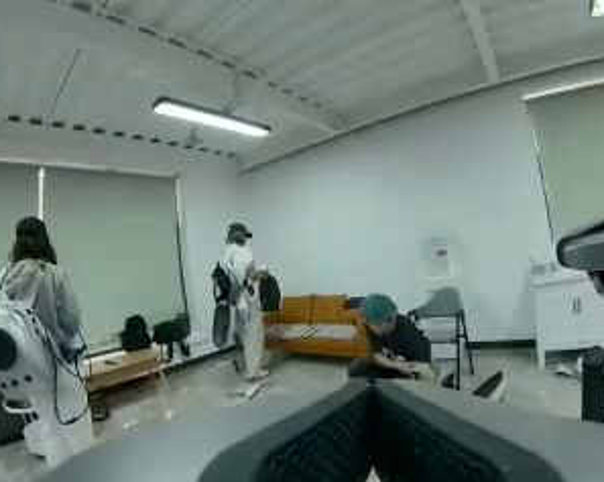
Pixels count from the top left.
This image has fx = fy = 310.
nearer to lens (point (249, 59) / point (230, 169)):
point (249, 59)
farther-by point (212, 210) vs point (568, 64) (centimetres):
303
Euclidean point (212, 210)–point (592, 49) (centimetres):
549
measured depth of point (592, 49) (centimetres):
180
camera depth of point (291, 21) (centimetres):
209
point (291, 141) distance to camera (centimetres):
444
